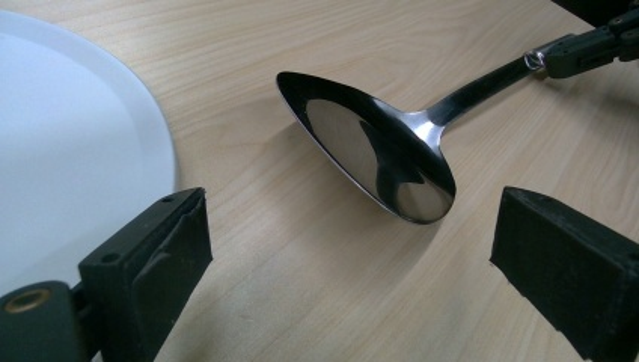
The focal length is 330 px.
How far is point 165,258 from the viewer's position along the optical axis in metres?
0.072

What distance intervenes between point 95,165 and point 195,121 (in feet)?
0.169

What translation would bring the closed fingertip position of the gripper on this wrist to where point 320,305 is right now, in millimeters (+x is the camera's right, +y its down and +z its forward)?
(-9, 43, 20)

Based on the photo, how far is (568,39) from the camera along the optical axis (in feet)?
0.840

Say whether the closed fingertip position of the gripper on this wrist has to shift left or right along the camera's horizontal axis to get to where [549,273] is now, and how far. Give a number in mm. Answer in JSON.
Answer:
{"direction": "right", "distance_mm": 43}

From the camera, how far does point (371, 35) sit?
25.3 centimetres

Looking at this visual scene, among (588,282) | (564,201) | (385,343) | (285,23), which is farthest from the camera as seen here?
(285,23)

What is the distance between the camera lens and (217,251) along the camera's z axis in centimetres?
13.6

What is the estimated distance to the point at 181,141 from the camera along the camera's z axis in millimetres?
161

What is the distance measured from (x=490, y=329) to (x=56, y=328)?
15.7 centimetres

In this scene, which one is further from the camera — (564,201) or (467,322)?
(564,201)

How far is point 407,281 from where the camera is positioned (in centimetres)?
14.9

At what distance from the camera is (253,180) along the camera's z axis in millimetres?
158

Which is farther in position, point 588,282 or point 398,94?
point 398,94

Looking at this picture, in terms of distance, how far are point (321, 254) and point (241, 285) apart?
3.7 centimetres

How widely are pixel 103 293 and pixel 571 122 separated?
0.314 meters

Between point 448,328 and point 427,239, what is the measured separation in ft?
0.136

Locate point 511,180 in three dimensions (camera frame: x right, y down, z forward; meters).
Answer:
(0.119, -0.001, 0.202)

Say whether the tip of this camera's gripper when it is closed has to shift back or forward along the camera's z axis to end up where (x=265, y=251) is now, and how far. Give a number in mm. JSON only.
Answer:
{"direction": "forward", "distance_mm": 28}

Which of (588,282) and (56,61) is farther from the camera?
(56,61)

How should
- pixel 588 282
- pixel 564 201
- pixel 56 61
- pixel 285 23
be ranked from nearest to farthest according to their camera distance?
pixel 588 282 < pixel 56 61 < pixel 564 201 < pixel 285 23

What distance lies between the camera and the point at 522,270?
0.269 feet

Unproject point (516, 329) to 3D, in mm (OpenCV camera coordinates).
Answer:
(90, 68, 149)

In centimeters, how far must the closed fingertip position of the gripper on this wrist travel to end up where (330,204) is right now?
4.8

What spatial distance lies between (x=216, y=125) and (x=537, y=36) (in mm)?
337

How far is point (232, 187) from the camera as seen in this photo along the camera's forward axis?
0.504 feet

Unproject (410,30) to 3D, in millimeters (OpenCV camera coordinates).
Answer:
(76, -125, 272)
